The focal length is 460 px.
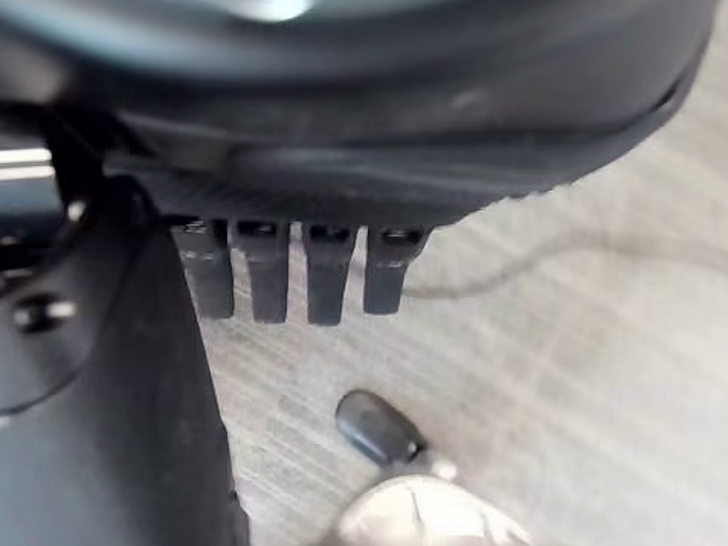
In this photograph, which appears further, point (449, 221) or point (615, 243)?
point (615, 243)

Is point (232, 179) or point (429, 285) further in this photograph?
point (429, 285)

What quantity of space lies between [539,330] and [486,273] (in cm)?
10.0

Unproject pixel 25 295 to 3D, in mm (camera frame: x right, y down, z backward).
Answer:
(-34, 2, -44)

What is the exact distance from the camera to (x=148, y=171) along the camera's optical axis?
6.3 cm

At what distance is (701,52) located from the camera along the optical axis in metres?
0.073

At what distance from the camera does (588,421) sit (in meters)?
0.616

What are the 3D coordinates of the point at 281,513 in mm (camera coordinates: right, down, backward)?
(-111, 322, -601)

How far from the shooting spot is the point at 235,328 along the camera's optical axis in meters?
0.608

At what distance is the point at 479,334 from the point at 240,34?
0.603 metres

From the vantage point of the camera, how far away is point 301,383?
608mm

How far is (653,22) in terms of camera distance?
5.4 cm

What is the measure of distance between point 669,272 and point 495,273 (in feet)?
0.713

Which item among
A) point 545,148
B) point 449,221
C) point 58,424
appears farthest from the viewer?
point 449,221

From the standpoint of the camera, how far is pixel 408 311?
615 millimetres

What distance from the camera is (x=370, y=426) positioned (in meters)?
0.591

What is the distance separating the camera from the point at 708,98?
2.101 feet

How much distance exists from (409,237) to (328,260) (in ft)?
0.085

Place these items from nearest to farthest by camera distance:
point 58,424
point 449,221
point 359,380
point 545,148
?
point 58,424 < point 545,148 < point 449,221 < point 359,380

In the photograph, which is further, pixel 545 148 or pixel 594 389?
pixel 594 389

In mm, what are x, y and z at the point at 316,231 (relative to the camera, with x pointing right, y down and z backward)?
(-13, -11, -127)

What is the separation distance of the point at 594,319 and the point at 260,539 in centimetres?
52.7

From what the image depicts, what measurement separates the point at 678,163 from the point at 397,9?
0.718m
